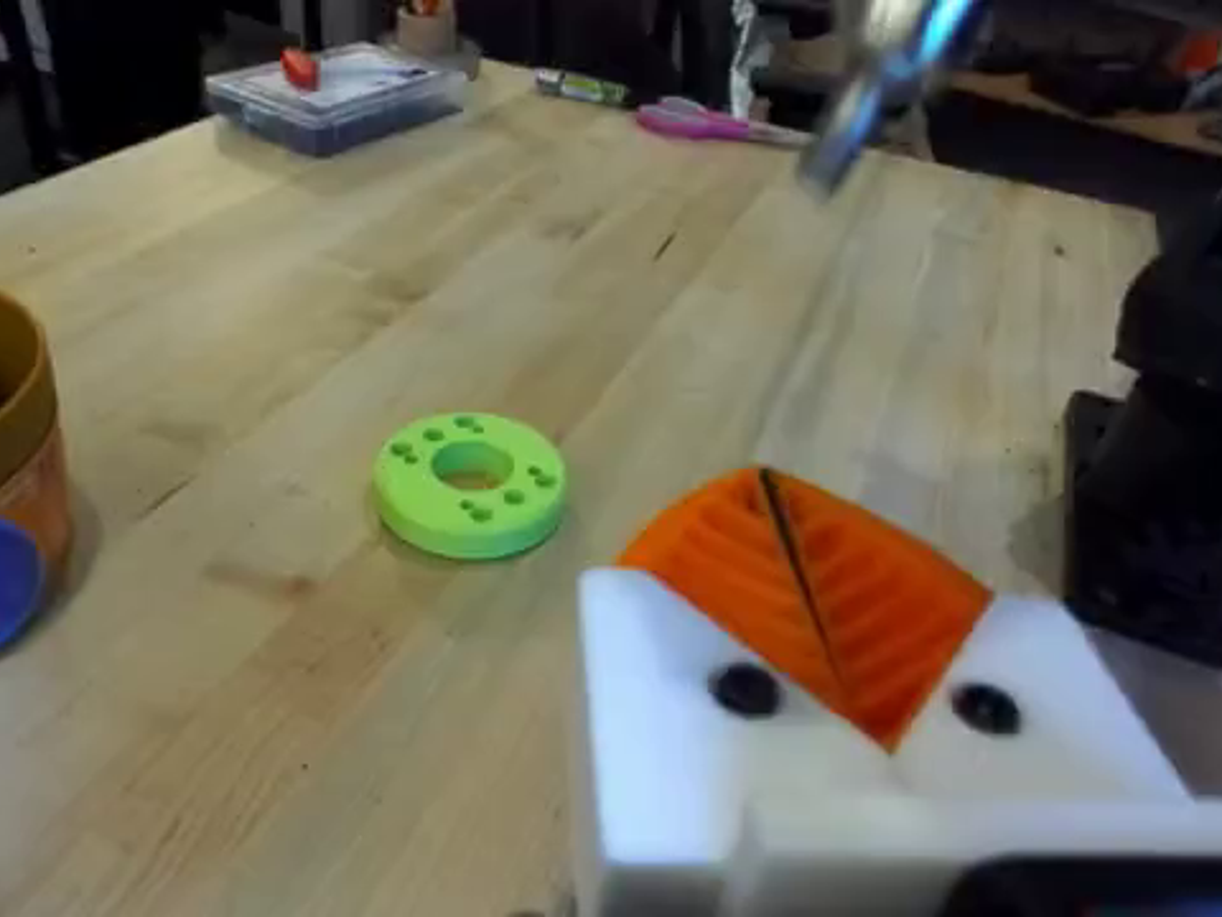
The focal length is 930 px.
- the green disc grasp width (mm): 85
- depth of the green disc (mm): 441
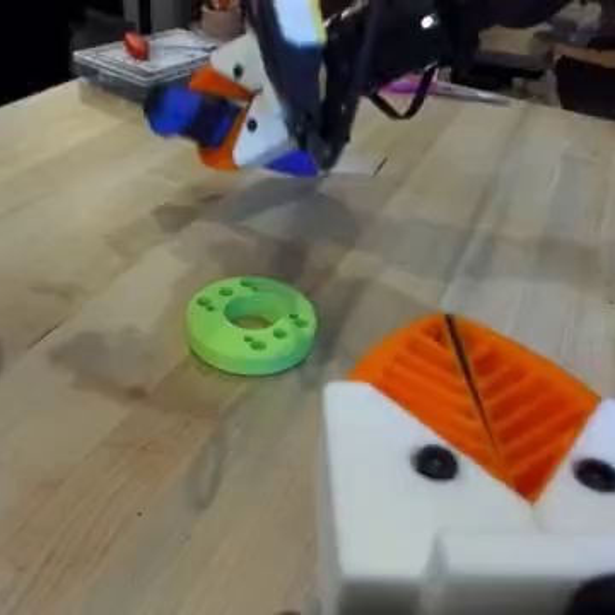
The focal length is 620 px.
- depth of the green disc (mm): 442
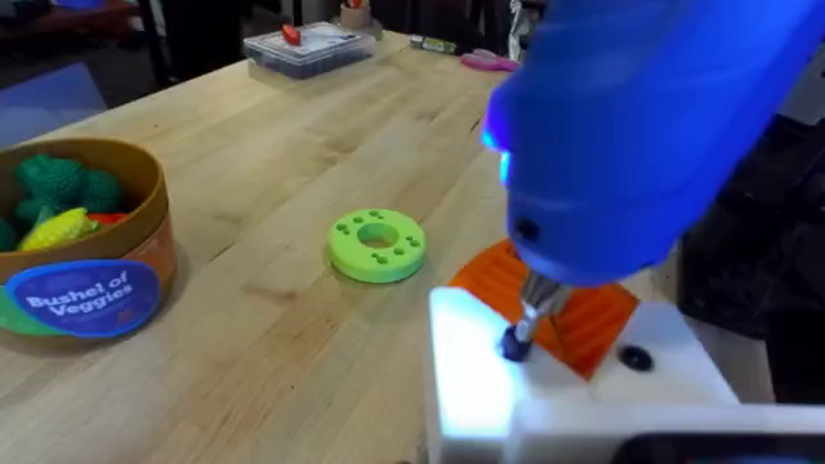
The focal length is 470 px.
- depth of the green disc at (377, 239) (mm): 441
